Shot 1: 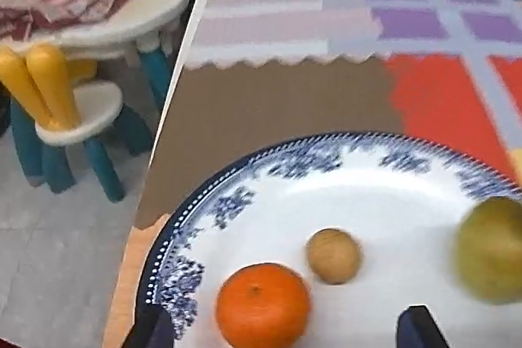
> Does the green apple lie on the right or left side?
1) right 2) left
1) right
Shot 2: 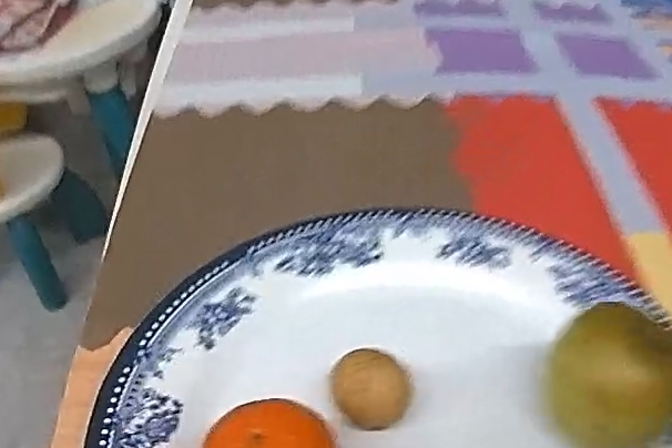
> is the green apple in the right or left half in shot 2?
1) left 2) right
2) right
